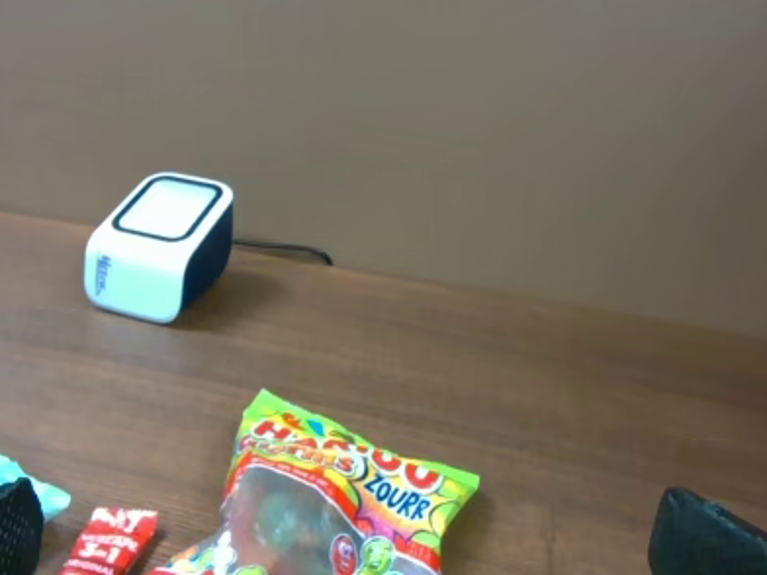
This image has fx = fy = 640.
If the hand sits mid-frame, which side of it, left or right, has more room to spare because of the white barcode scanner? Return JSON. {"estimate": "right"}
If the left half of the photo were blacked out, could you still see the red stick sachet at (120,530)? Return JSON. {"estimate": "no"}
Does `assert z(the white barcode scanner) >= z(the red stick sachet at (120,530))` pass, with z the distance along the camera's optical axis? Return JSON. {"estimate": "yes"}
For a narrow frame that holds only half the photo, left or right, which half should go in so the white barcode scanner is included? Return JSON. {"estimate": "left"}
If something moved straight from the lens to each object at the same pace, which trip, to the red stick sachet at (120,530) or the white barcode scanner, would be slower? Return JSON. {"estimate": "the white barcode scanner"}
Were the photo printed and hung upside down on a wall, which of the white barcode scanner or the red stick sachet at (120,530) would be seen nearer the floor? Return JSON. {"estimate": "the white barcode scanner"}
